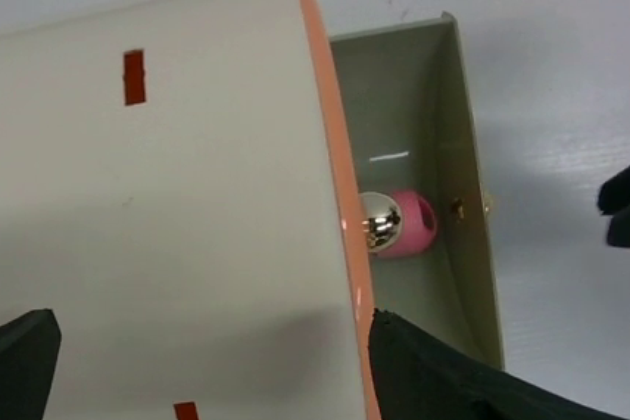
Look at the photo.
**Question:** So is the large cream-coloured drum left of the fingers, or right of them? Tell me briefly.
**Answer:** Left, no doubt.

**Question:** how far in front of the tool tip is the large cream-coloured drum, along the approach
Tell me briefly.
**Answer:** 0.028 meters ahead.

